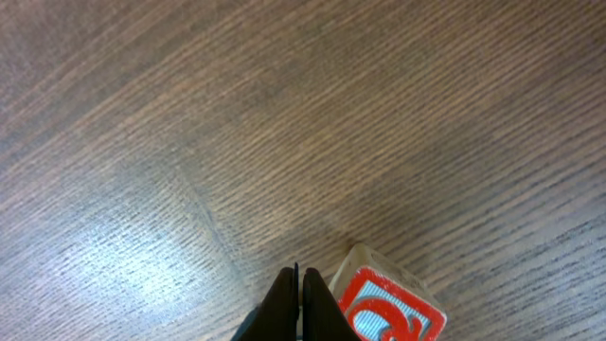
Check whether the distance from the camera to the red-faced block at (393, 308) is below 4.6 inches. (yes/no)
yes
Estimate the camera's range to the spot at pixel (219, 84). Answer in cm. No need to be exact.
13
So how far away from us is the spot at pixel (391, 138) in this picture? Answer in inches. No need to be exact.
5
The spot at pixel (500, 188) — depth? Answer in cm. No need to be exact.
11
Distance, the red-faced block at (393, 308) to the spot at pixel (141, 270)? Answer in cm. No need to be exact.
11
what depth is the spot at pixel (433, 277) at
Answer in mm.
118
